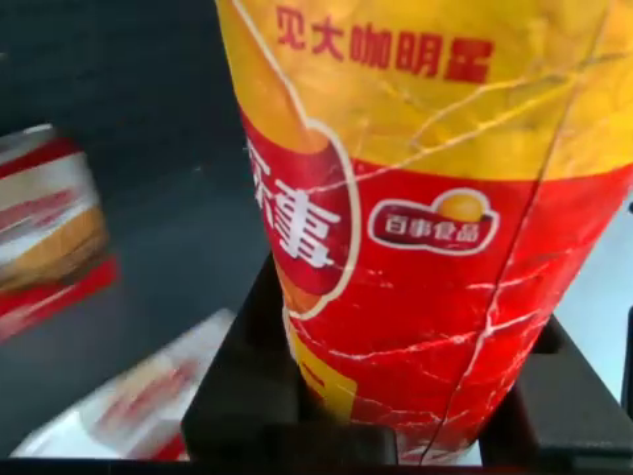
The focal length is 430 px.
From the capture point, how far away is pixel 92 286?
40.3cm

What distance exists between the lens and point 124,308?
40.2 centimetres

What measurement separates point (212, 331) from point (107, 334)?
8.6 centimetres

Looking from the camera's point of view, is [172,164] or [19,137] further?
[172,164]

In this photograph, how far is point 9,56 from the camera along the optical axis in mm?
318

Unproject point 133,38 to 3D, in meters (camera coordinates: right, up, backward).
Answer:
(-0.151, 0.166, -0.375)

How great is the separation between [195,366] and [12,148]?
0.210 metres

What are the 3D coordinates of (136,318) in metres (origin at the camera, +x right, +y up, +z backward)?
(-0.158, -0.072, -0.395)

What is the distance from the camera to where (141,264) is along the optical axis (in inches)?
17.46

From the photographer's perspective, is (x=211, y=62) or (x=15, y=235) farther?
(x=211, y=62)

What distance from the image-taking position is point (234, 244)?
481mm

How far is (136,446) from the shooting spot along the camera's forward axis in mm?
312

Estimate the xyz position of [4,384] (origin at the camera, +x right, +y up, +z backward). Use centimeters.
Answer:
(-23.0, -10.9, -33.6)

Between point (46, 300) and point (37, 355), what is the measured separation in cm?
4.4

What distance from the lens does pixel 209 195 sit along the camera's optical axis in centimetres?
52.8

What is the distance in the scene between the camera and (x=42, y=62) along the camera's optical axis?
33.5cm

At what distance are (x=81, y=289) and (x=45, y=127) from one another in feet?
0.451

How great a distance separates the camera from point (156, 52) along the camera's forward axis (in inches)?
15.58

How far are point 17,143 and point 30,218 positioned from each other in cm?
5.5

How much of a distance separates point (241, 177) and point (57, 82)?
9.17 inches

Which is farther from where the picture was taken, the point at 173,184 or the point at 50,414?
the point at 173,184
